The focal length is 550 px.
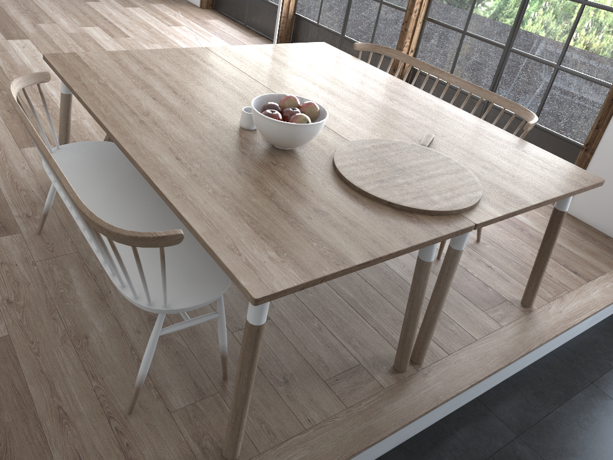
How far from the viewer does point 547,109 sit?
400 cm

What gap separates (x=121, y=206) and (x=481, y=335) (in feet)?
5.71

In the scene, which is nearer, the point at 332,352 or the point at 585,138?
the point at 332,352

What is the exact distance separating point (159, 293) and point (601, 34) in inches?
130

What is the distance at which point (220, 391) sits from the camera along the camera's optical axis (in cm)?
213

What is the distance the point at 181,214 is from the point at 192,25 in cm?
532

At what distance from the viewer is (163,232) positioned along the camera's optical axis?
1530 millimetres

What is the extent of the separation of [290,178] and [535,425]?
1.51 metres

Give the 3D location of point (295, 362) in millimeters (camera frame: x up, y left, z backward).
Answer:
(-545, 44, -2322)

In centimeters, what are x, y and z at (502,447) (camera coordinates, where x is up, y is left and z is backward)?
(-88, -79, -235)

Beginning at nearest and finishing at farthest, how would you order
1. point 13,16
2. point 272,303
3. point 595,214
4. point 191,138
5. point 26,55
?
point 191,138 < point 272,303 < point 595,214 < point 26,55 < point 13,16

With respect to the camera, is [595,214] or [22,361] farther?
[595,214]

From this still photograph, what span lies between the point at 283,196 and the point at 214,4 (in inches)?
240

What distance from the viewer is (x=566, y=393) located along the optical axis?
8.77ft

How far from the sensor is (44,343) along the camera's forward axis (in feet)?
7.05

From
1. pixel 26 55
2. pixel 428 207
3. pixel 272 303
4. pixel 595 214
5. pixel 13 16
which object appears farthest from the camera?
pixel 13 16

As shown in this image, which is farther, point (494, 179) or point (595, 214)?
point (595, 214)

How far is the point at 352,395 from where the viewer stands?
2.24 meters

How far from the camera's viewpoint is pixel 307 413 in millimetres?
2124

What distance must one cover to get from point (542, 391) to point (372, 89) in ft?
5.68

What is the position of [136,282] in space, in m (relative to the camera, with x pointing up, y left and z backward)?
(-0.18, 0.58, -1.86)

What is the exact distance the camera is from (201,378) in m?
2.16

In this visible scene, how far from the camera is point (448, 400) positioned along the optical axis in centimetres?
233
